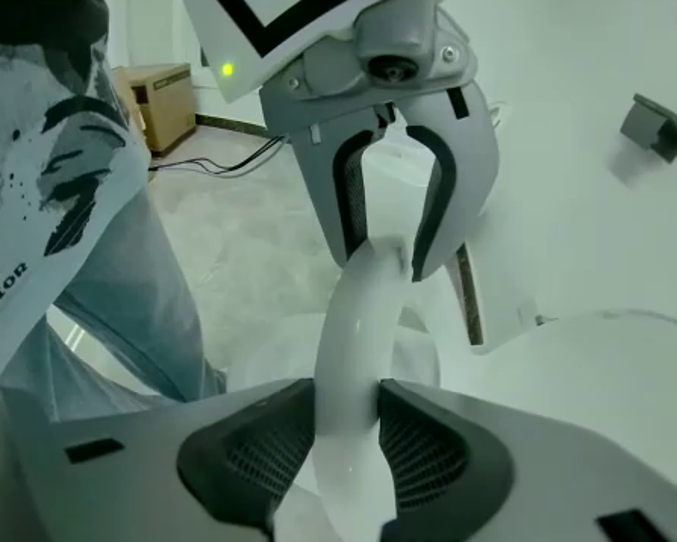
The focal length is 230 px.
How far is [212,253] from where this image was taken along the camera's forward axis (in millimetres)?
978

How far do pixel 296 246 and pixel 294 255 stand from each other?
0.180 ft

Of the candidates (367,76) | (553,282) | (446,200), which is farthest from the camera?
(553,282)

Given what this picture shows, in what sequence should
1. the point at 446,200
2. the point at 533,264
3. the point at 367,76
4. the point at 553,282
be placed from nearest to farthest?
the point at 367,76
the point at 446,200
the point at 553,282
the point at 533,264

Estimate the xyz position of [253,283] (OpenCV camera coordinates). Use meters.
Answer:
(-0.362, 0.055, 0.948)

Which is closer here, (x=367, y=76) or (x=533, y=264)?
(x=367, y=76)

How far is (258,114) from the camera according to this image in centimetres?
152.0

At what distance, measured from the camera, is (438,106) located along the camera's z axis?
0.082 metres

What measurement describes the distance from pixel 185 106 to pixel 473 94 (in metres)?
2.021

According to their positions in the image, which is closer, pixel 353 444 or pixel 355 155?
pixel 353 444

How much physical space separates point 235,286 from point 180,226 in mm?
467

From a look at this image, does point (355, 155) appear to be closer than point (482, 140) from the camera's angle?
No

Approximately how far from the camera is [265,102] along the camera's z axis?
0.322 feet

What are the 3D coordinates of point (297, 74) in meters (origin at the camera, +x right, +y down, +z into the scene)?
(-0.019, -0.088, 0.083)

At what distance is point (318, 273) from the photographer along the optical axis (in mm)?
1046

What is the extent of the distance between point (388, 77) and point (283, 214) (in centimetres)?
119.1

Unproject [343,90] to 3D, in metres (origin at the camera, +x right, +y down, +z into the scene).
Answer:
(0.001, -0.077, 0.082)

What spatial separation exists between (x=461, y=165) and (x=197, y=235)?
118.6 cm

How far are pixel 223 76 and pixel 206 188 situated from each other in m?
1.385

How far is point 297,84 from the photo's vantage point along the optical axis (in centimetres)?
8.6

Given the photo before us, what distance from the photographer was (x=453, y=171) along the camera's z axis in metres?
0.095

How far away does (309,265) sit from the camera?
1056 millimetres

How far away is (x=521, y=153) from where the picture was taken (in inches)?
34.53
